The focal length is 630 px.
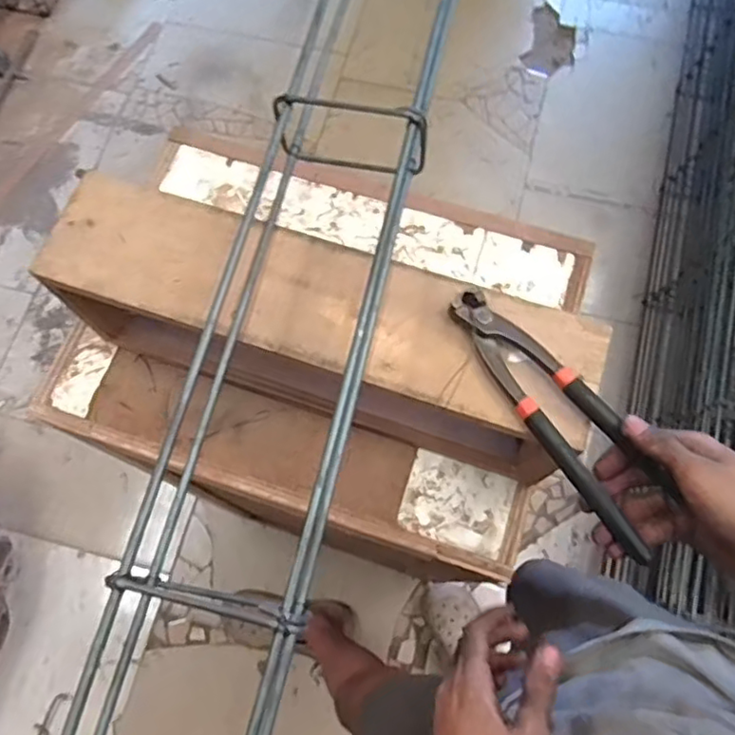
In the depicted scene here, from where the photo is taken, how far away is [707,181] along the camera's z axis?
156.2 cm

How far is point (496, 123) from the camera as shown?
188.1 centimetres

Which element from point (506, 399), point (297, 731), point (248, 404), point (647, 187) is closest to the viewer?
point (506, 399)

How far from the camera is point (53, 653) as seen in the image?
141.9 centimetres

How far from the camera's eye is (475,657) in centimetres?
40.4

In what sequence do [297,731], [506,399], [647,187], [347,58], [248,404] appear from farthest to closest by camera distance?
[347,58], [647,187], [297,731], [248,404], [506,399]

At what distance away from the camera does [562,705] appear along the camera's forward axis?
19.11 inches

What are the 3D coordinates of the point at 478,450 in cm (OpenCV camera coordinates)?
(10.2, 7.7, 57.9)

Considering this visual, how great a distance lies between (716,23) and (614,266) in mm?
779

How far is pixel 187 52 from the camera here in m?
2.024

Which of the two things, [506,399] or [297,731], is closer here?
[506,399]

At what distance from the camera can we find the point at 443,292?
19.13 inches

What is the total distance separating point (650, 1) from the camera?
206.9cm

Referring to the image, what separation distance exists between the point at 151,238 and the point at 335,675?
2.826 ft

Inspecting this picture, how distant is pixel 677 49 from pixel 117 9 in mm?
1821

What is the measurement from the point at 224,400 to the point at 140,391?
3.54 inches

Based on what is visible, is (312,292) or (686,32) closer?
(312,292)

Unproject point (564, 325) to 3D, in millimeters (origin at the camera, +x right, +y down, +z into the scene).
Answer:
(149, -32, 472)

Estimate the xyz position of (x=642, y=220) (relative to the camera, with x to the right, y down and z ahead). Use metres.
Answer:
(0.762, -0.407, 1.733)

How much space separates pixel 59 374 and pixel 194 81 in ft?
5.398

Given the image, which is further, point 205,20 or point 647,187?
point 205,20

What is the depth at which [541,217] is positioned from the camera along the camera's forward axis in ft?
5.807

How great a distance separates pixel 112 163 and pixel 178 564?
3.977 feet
